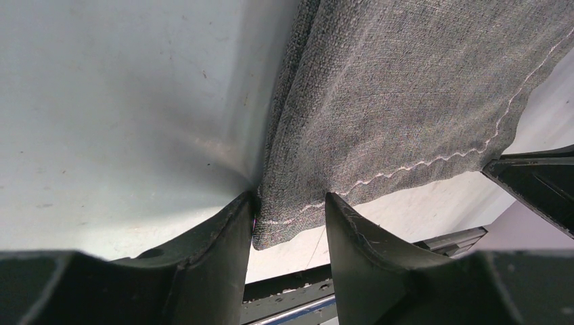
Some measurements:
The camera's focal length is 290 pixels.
> How far is the cloth @ (411, 74) beyond where the jaws currently end, along the gripper axis?
The cloth @ (411, 74) is 4.8 centimetres ahead.
> What's the horizontal offset of the cloth @ (411, 74) from the tool tip in this view?
Just about 6.5 centimetres right.
